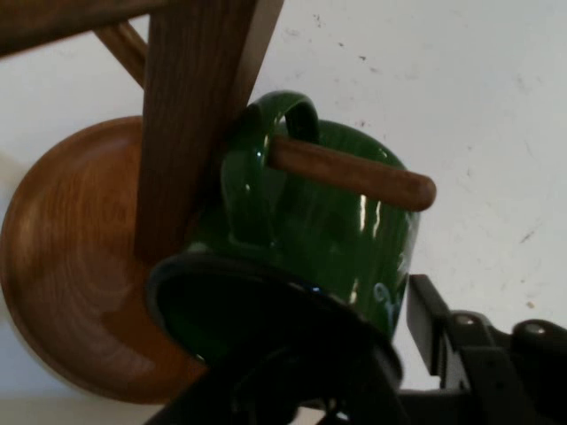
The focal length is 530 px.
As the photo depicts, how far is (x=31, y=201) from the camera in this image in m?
0.263

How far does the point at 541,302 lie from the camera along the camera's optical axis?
334mm

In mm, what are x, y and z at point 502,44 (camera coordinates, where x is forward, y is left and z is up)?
(428, -173, 132)

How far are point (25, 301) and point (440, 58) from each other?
1.054 feet

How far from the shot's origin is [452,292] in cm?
32.0

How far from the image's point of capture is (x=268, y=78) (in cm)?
35.3

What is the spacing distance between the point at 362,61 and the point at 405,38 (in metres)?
0.046

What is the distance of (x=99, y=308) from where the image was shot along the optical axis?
10.10 inches

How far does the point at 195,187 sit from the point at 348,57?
24.3cm

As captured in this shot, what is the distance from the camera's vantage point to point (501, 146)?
38.0 centimetres

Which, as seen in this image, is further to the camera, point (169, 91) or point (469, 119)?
point (469, 119)

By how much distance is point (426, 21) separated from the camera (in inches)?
16.37

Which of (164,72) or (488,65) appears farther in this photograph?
(488,65)

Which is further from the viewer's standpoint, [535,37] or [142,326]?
[535,37]

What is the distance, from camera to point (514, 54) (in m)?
0.426

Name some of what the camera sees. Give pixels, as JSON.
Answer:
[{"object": "green mug", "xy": [336, 230]}]

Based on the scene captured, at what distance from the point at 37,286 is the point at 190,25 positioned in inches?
7.24

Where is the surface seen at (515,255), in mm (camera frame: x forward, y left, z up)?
(344, -147, -28)
